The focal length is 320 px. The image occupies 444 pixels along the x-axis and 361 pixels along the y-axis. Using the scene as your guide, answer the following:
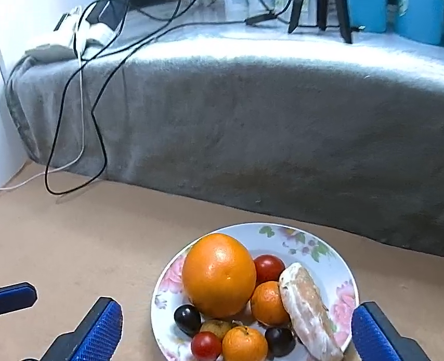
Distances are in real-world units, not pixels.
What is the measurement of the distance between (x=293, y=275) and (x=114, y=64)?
29.8 centimetres

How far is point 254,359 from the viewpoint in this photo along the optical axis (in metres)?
0.21

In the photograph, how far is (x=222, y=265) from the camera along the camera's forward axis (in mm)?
247

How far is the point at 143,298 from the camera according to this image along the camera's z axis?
11.72 inches

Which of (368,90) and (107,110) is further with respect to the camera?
(107,110)

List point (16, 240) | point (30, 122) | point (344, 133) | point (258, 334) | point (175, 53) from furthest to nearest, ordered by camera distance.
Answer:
point (30, 122) > point (16, 240) > point (175, 53) > point (344, 133) > point (258, 334)

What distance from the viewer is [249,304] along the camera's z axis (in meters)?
0.27

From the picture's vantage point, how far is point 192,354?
22.5cm

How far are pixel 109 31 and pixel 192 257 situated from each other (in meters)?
0.36

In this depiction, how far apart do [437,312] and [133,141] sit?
0.40 m

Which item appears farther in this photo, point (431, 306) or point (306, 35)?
point (306, 35)

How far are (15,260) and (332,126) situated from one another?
0.42m

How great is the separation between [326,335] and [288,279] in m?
0.06

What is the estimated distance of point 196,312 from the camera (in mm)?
243

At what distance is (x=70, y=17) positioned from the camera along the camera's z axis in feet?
1.32

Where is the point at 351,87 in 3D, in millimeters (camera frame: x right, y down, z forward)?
(107, -80, 247)

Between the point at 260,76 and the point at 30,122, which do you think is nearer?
the point at 260,76

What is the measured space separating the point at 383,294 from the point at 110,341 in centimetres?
25.8

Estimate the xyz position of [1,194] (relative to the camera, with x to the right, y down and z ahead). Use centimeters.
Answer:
(-41.1, 1.3, 49.7)

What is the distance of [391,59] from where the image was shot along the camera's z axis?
24.1cm

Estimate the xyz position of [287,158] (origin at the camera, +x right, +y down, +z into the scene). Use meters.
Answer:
(0.065, -0.022, 0.317)

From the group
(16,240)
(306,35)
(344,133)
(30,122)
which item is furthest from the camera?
(30,122)

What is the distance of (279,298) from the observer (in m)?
0.24
